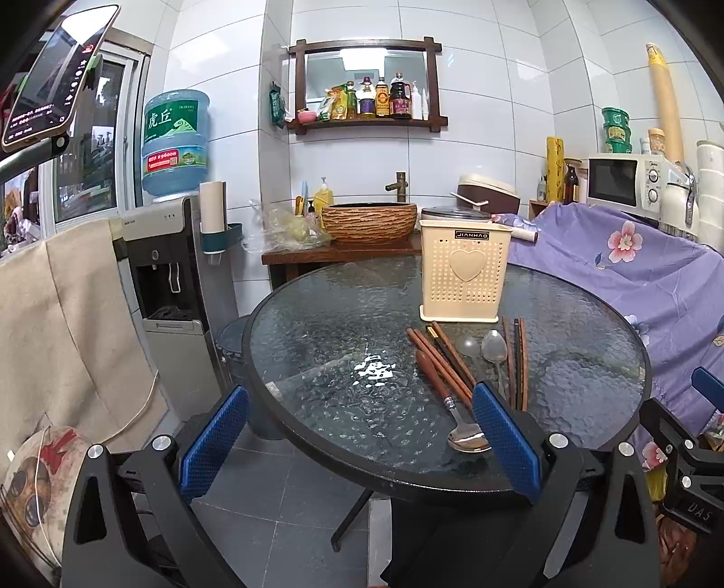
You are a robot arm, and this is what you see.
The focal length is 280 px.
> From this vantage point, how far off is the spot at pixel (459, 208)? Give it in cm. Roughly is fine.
104 cm
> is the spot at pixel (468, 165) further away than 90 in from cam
nope
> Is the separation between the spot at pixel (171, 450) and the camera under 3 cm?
nope
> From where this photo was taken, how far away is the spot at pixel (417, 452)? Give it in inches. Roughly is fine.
8 in
